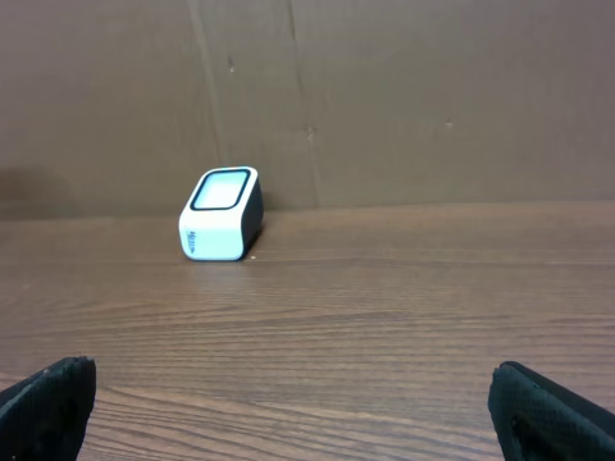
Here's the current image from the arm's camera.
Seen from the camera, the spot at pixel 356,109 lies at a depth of 57.6 cm.
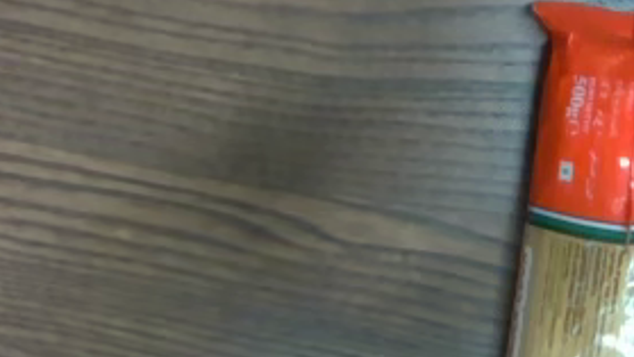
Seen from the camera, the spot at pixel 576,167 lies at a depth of 20.4 cm.
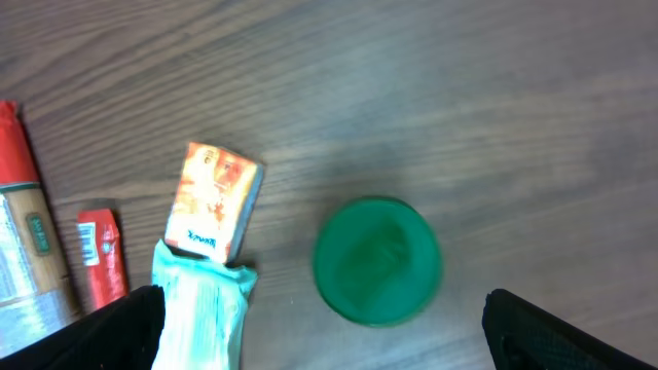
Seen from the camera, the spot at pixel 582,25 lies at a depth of 23.3 cm.
